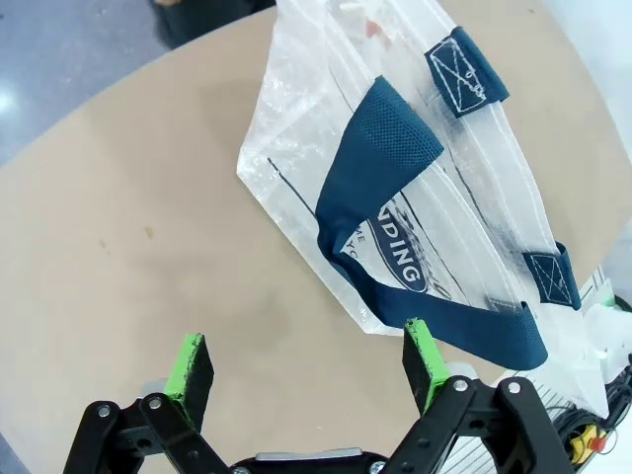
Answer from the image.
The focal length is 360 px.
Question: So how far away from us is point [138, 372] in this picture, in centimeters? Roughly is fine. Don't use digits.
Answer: Thirty-five centimetres

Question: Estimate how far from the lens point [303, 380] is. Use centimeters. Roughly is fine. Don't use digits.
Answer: Thirty-nine centimetres

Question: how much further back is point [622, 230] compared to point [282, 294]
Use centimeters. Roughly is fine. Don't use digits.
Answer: Fourteen centimetres

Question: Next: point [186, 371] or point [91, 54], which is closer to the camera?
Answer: Point [186, 371]

